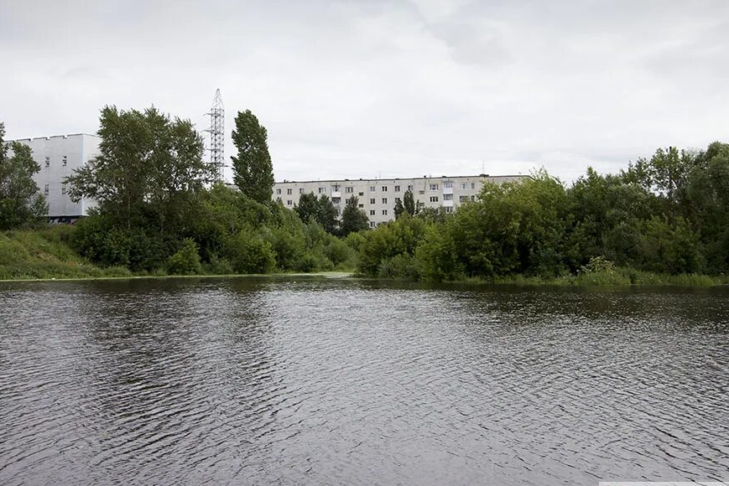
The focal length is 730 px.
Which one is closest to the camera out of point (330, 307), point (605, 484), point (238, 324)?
point (605, 484)

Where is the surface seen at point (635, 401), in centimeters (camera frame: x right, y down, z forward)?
(518, 304, 1409)

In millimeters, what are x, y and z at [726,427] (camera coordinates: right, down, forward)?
(5979, 3047, 12162)

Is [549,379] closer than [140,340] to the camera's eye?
Yes

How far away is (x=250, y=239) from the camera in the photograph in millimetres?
78271

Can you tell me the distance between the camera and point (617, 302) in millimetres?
37395

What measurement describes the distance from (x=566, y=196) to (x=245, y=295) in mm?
32082

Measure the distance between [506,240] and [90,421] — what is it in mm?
50335

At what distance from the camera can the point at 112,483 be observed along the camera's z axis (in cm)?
958

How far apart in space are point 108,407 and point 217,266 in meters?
64.0

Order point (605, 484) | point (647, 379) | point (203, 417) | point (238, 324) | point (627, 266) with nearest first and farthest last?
point (605, 484) → point (203, 417) → point (647, 379) → point (238, 324) → point (627, 266)

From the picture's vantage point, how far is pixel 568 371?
56.5 ft

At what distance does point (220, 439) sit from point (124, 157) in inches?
2615

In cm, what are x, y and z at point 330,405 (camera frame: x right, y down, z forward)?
(-63, 306, 1386)

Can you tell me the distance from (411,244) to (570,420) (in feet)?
200

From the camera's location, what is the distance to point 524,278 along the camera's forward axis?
59.1 meters

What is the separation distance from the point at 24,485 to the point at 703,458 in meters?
9.21

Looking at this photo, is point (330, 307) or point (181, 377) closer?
point (181, 377)

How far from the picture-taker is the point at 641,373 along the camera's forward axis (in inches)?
666

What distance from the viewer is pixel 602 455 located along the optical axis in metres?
10.7

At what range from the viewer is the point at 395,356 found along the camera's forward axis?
64.6ft

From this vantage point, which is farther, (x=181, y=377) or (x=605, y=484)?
(x=181, y=377)

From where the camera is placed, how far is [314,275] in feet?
259
